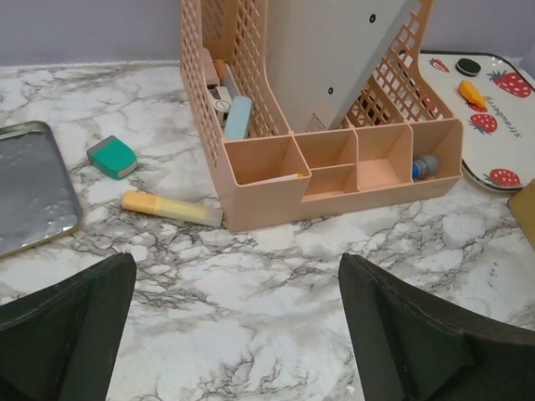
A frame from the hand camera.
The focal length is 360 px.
Between the peach organizer located at (363, 180) and the yellow highlighter located at (134, 200), the object the gripper's fingertips would have to travel farther to reach is the peach organizer.
To place the peach organizer located at (363, 180) at the teal eraser located at (110, 156), the robot would have to move it horizontally to the left in the image.
